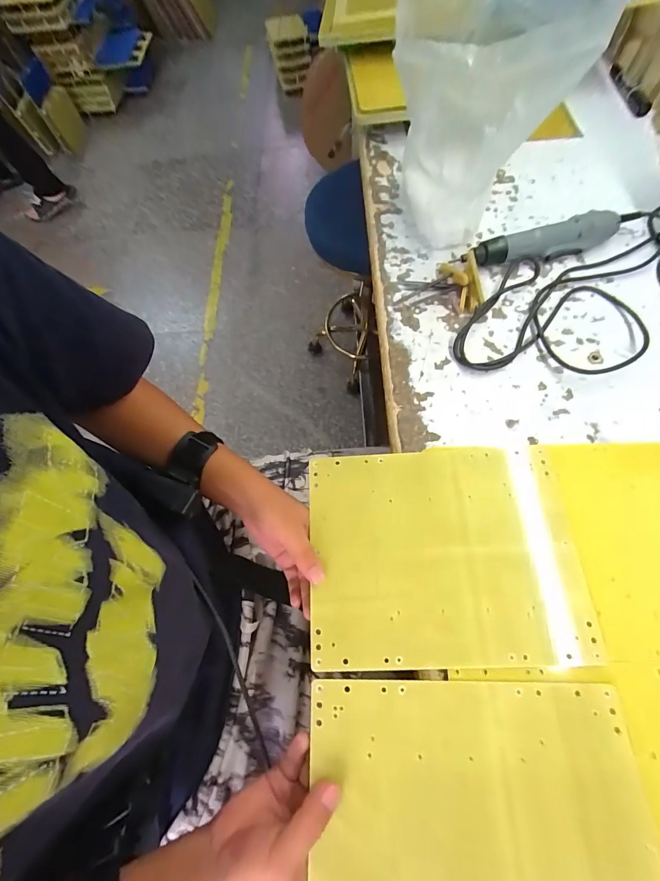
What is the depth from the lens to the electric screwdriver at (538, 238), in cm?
48.6
